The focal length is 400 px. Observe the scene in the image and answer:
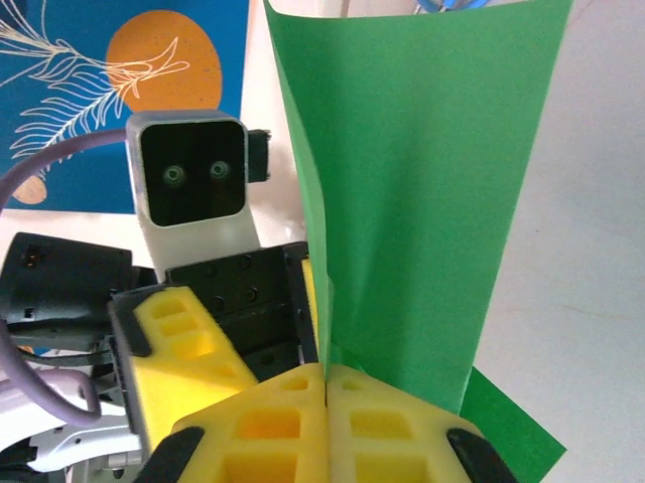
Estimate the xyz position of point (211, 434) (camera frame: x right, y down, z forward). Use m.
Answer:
(-0.017, 0.030, 0.062)

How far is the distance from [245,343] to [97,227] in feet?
1.822

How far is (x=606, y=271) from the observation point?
0.648 ft

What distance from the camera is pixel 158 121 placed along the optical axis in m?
0.145

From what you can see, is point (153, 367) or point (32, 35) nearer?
point (153, 367)

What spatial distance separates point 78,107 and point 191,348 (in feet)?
1.907

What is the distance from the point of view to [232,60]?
58.9 centimetres

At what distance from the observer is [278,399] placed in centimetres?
7.3

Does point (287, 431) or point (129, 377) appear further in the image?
point (129, 377)

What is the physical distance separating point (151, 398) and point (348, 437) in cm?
6.7

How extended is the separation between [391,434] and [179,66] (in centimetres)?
61.8

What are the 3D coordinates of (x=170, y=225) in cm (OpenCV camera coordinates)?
(-6.2, -0.6, 16.4)

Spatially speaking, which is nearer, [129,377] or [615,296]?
[129,377]

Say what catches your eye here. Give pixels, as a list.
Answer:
- creased green paper (423,181)

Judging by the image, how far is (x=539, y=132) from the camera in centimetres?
23.7

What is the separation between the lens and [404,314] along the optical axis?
12.0 cm

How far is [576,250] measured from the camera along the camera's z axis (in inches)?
8.37

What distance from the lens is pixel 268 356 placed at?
17.7cm
